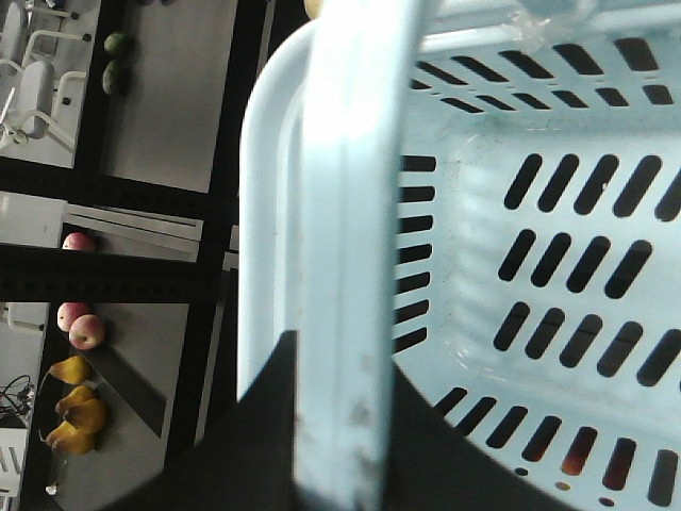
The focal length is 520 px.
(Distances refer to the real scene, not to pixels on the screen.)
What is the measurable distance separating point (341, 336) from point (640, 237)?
23.8cm

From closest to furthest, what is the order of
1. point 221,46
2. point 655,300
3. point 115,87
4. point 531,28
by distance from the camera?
point 531,28
point 655,300
point 221,46
point 115,87

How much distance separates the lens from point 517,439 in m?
0.268

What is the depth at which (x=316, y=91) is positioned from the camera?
7.6cm

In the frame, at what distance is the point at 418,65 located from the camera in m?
0.199

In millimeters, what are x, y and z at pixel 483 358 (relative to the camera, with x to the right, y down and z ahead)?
(90, 74, 311)

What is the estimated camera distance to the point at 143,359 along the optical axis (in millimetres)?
1142

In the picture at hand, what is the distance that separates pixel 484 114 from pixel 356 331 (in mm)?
223

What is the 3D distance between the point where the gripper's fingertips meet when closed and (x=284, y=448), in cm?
4.8

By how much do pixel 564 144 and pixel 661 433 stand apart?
5.81 inches

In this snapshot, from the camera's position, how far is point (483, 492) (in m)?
0.065

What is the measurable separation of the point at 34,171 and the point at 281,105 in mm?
559

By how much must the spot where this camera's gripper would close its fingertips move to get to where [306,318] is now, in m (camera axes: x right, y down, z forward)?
(-0.004, -0.018, -0.046)

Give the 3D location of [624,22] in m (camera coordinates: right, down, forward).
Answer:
(0.084, -0.060, 0.152)

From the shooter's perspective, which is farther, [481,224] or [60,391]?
[60,391]

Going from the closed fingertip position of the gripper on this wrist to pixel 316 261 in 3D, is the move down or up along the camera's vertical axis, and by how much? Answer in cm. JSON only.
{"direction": "up", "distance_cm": 2.6}

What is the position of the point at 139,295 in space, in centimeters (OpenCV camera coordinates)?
(-27.5, 9.0, 76.3)

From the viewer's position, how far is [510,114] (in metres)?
0.265

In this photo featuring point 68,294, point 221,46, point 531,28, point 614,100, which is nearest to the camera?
point 531,28

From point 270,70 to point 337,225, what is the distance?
0.139 metres

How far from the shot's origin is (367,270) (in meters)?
0.073

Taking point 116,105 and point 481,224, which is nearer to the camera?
point 481,224

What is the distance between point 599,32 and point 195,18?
44.49 inches

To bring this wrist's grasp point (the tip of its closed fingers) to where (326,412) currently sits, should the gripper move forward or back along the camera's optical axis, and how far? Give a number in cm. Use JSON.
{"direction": "back", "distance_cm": 4.2}

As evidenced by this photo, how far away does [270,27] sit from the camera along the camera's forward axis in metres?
0.826

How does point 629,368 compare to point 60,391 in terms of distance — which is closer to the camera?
point 629,368

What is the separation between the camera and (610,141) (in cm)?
26.3
